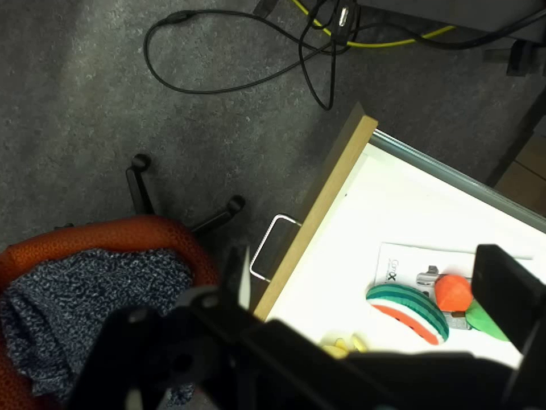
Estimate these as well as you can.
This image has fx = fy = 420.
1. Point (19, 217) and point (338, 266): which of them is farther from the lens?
Point (19, 217) is more distant.
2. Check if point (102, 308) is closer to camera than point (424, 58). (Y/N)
Y
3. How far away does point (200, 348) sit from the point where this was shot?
11.5 centimetres or so.
